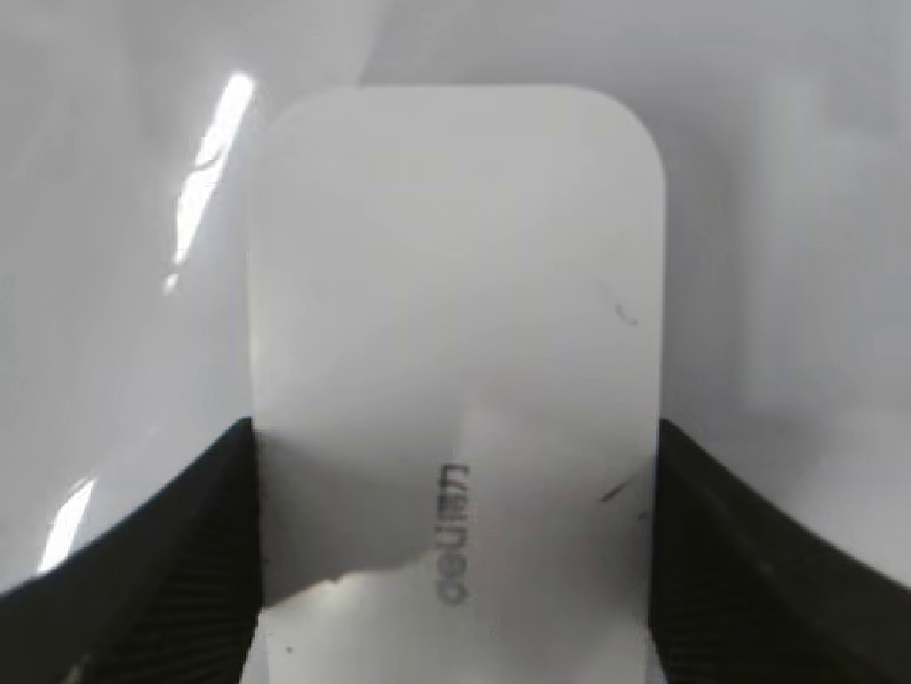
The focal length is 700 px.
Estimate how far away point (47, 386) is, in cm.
16.1
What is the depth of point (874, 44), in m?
0.112
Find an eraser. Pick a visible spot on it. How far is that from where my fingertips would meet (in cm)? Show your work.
Where the fingertips would meet: at (452, 462), depth ~ 12.1 cm
Eraser: at (457, 328), depth ~ 10.2 cm
Ahead = object depth - fingertip depth = 10.2 - 12.1 = -1.9 cm
Right of the fingertips ~ 0.1 cm
Down from the fingertips ~ -2.4 cm
Total distance = sqrt(ahead**2 + right**2 + down**2) = sqrt((-1.9)**2 + 0.1**2 + (-2.4)**2) = 3.1 cm
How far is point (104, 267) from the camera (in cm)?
15.0
